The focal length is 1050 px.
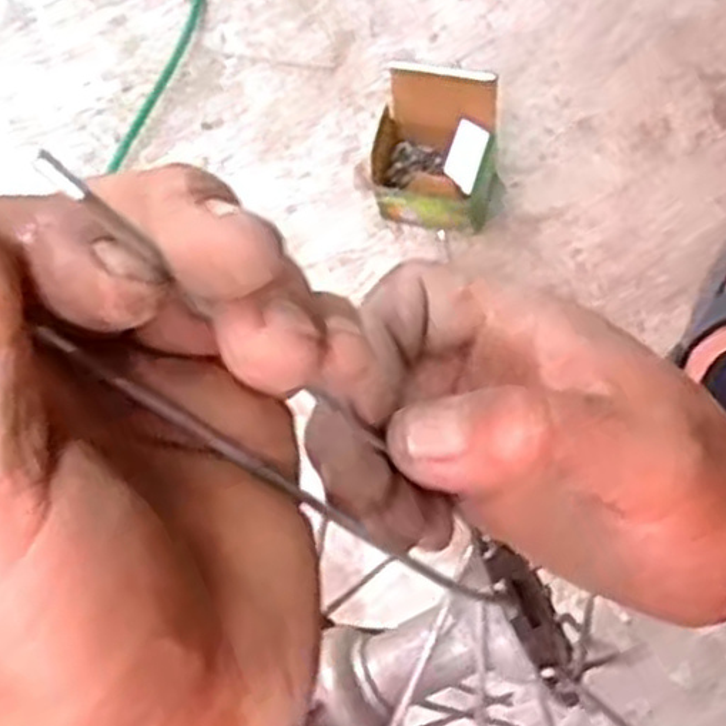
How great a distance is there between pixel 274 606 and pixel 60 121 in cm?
82.8

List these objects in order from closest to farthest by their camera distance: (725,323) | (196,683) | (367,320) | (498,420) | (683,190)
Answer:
1. (196,683)
2. (498,420)
3. (367,320)
4. (725,323)
5. (683,190)

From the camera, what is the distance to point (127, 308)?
0.178m

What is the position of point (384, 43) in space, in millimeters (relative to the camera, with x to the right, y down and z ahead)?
(19, -284, 916)

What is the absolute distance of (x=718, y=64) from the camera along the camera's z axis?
870mm

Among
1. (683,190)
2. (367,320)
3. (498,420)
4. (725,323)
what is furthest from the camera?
(683,190)

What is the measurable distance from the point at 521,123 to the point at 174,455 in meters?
0.709

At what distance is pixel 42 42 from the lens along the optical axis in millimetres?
976

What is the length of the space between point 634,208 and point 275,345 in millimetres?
715

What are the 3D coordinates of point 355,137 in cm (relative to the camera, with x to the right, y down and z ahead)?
(-0.6, -19.6, 90.0)

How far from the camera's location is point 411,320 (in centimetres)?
27.5

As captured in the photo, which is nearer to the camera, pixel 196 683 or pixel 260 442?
pixel 196 683

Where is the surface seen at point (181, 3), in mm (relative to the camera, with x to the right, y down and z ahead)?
(-168, -334, 959)

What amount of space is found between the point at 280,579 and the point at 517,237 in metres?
0.660

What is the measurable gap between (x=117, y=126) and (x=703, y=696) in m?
0.672

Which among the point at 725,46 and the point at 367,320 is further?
the point at 725,46

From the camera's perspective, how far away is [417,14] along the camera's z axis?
91.8cm

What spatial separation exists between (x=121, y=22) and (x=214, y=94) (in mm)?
124

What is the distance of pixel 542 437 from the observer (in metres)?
0.227

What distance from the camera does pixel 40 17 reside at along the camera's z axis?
983mm

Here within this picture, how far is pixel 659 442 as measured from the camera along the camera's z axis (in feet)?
0.757

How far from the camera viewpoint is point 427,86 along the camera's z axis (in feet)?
2.579

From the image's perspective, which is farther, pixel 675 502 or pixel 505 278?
pixel 505 278
